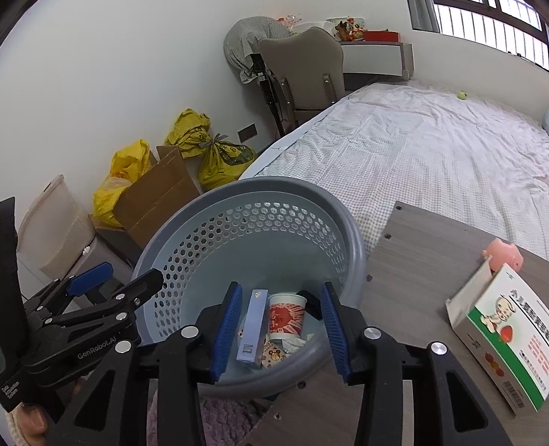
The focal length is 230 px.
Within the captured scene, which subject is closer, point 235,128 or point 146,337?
point 146,337

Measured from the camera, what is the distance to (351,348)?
0.07m

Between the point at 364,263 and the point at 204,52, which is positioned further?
the point at 204,52

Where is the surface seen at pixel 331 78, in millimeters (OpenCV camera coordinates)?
(280, -732, 955)

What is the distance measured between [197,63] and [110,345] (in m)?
1.47

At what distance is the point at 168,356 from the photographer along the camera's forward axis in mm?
60

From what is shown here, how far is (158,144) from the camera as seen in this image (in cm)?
108.8

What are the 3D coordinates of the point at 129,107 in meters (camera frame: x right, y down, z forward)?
(-0.745, -0.606, 0.885)

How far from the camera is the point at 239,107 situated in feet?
4.67

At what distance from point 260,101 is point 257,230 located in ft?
4.89

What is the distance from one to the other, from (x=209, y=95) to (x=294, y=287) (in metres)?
1.31

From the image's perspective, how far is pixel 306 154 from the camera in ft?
1.83

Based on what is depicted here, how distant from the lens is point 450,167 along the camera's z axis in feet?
1.34

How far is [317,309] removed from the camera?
38.7 centimetres

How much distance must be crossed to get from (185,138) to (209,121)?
8.25 inches

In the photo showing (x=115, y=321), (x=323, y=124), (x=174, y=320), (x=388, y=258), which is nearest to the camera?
(x=115, y=321)

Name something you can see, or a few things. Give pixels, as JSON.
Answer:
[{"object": "white-and-green medicine box", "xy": [508, 340]}]

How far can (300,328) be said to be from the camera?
361 millimetres
